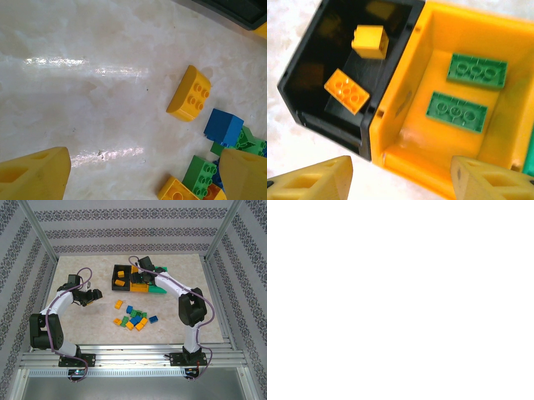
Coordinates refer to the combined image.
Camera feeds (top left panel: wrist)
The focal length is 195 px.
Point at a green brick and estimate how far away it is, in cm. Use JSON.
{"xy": [201, 176], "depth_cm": 25.4}
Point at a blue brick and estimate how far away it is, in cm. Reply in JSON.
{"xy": [223, 127], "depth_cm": 25.4}
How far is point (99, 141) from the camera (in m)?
0.186
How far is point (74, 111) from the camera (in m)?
0.167
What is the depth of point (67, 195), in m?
0.177
